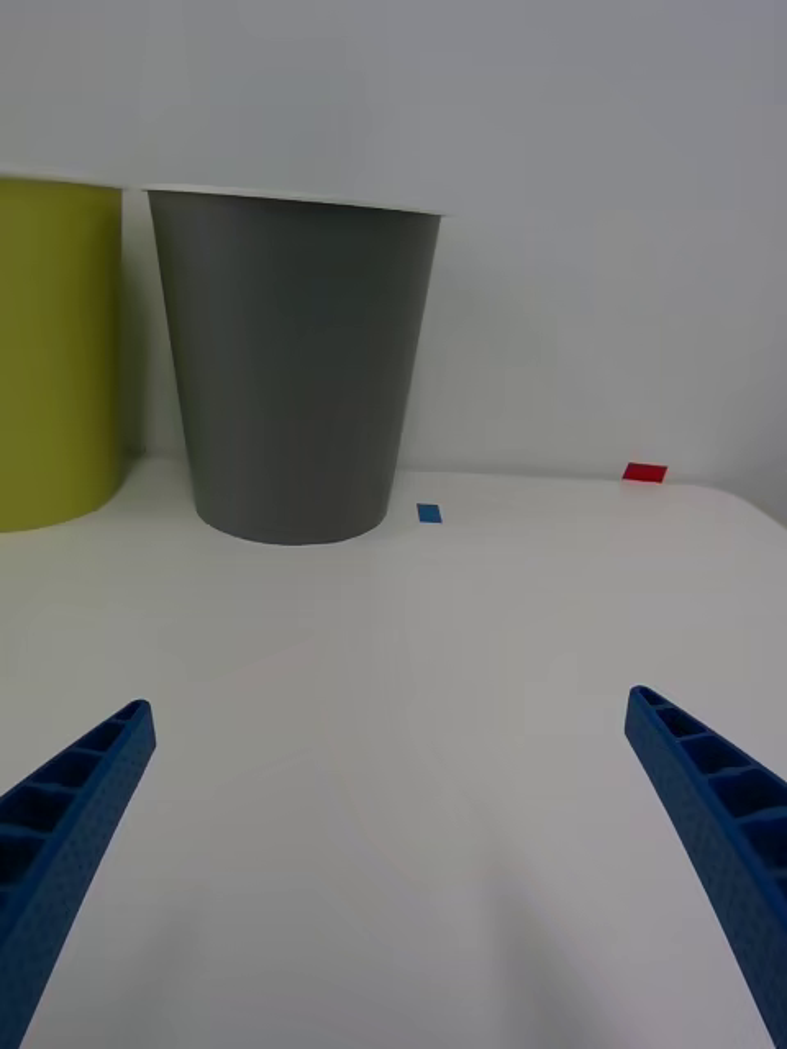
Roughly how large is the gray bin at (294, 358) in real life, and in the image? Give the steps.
Physical span ≈ 22.5 cm
Edges: (262, 540), (295, 200)
Span in pixels = √((295 - 262)² + (540 - 200)²) = 342 px
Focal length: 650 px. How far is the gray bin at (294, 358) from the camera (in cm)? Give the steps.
Distance from the camera = focal length × physical span / span in pixels = 650 × 22.5 / 342 = 42.8 cm
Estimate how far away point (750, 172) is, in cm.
54.5
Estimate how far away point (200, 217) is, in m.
0.365
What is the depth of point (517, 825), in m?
0.264
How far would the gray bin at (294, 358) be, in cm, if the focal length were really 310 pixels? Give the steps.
Distance from the camera = focal length × physical span / span in pixels = 310 × 22.5 / 342 = 20.4 cm
